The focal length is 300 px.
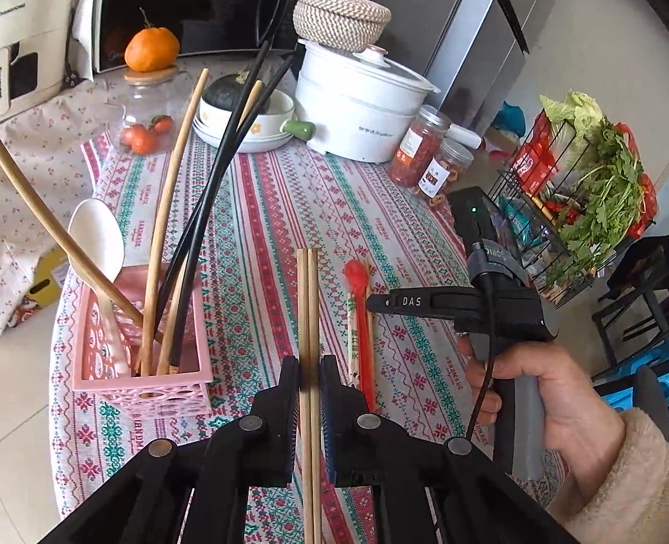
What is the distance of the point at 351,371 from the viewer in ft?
0.851

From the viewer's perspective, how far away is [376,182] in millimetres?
489

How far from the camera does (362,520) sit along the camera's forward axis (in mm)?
175

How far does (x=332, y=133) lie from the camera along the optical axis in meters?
0.452

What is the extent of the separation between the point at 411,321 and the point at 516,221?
410 mm

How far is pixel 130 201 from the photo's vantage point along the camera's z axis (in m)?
0.296

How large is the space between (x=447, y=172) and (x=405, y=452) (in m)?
0.458

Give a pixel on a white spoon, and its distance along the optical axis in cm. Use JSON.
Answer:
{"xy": [96, 244], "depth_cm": 12.6}

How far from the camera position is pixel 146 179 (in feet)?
1.069

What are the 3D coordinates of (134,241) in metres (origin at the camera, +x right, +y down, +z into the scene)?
(-0.215, -0.037, 0.264)

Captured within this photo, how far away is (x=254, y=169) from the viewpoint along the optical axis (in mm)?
406

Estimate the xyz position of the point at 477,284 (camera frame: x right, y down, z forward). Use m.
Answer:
(0.101, 0.007, 0.189)

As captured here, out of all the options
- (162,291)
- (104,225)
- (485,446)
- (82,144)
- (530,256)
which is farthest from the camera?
(530,256)

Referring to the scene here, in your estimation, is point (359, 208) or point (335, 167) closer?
point (359, 208)

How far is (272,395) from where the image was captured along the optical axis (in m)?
0.087

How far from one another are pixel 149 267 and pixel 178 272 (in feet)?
0.066

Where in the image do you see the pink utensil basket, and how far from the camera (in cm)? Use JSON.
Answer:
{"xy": [185, 379], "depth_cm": 12.3}

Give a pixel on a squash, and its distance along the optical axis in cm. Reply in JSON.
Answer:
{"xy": [221, 95], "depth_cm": 35.2}

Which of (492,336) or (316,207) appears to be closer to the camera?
(492,336)

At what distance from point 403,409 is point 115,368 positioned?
0.803 ft

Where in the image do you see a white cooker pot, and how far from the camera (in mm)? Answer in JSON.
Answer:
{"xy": [358, 105], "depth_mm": 405}
